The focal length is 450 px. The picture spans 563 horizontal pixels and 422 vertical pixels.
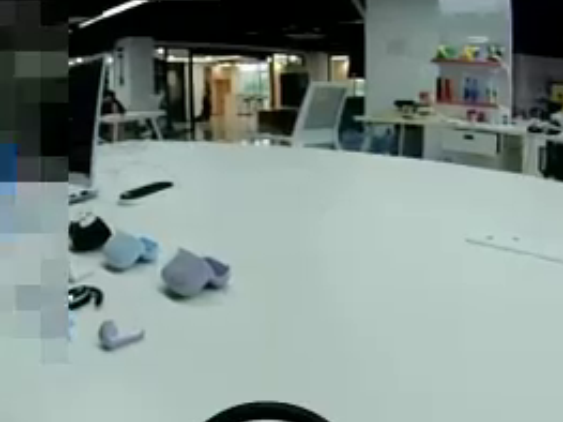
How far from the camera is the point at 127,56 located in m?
5.170

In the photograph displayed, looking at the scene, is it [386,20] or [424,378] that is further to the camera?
[386,20]

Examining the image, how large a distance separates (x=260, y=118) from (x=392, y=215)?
486.7 cm

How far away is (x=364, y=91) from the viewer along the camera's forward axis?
5.149m

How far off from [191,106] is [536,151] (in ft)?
12.704

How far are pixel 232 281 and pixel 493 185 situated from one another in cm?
65.8

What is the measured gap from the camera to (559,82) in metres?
4.593

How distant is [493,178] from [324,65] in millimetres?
4843

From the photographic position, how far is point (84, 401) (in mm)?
238

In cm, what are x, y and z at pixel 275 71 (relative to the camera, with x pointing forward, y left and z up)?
(540.8, 7.8, 172.2)

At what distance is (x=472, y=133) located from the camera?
113.01 inches

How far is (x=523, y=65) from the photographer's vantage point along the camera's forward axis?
467.5 cm

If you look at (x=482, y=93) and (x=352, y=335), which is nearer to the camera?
(x=352, y=335)

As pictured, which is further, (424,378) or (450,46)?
(450,46)

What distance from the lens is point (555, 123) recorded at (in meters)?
2.840

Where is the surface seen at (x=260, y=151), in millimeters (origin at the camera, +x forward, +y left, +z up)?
(1327, 63, 177)

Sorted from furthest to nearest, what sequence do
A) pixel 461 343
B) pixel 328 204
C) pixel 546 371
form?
pixel 328 204 > pixel 461 343 > pixel 546 371

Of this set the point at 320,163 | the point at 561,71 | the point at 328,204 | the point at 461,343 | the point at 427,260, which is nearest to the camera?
the point at 461,343

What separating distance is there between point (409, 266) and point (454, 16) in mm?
3980

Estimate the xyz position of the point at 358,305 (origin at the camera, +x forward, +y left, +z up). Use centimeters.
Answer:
(36.3, -6.3, -7.7)

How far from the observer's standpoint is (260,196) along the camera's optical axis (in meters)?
0.756

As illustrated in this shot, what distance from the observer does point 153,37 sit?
16.968 ft

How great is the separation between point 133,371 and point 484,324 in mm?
263
